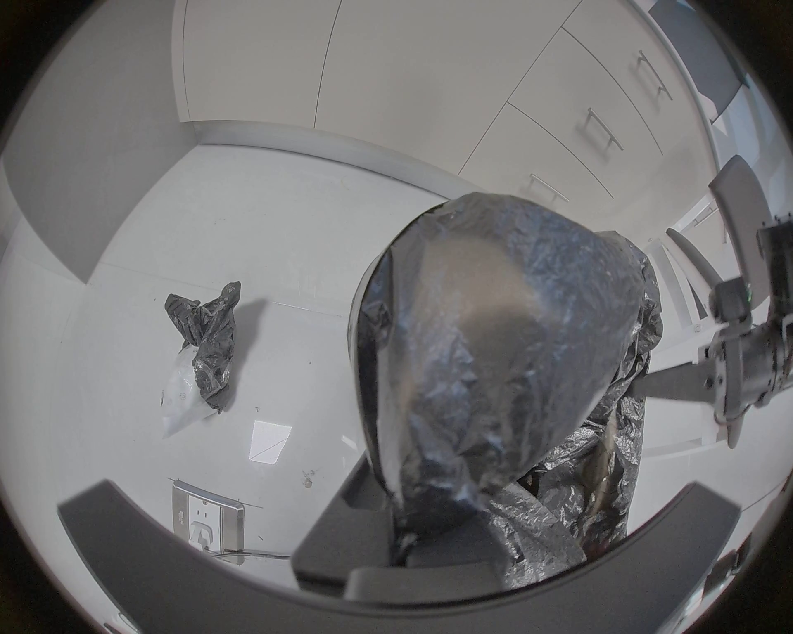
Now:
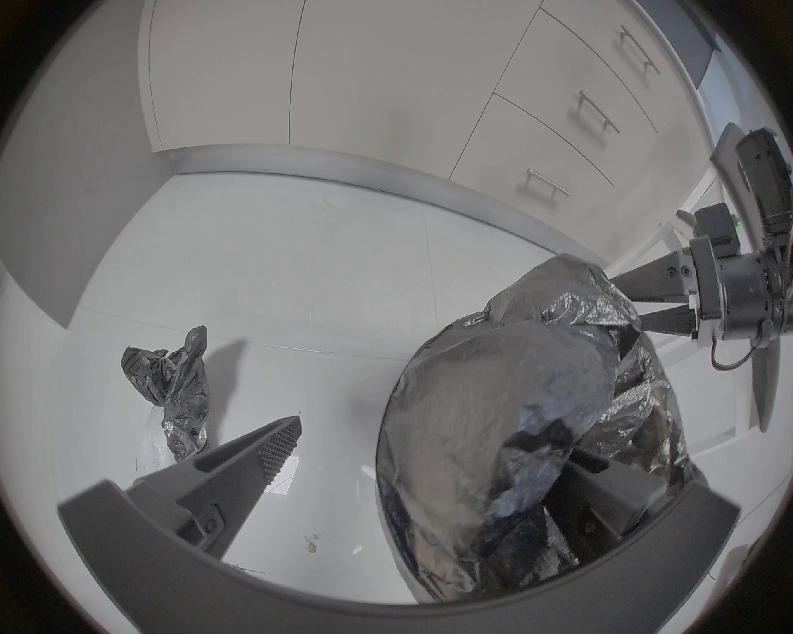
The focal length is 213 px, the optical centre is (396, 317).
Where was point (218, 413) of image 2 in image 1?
[239, 359]
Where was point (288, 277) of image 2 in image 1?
[306, 249]
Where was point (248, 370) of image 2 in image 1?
[268, 324]
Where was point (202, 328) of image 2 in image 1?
[237, 283]
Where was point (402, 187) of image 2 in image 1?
[414, 177]
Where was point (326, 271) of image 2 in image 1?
[340, 247]
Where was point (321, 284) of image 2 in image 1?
[335, 258]
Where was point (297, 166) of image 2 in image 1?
[318, 148]
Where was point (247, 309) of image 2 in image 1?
[269, 274]
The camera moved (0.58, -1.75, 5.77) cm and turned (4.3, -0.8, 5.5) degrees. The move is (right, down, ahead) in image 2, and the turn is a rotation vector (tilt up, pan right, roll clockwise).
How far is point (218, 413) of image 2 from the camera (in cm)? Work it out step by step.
Match in image 1: (239, 359)
Lens distortion: too large to triangulate
Depth by eye ~ 21.1 cm
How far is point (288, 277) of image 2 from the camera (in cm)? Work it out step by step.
Match in image 1: (306, 249)
Lens distortion: too large to triangulate
Depth by eye ~ 33.2 cm
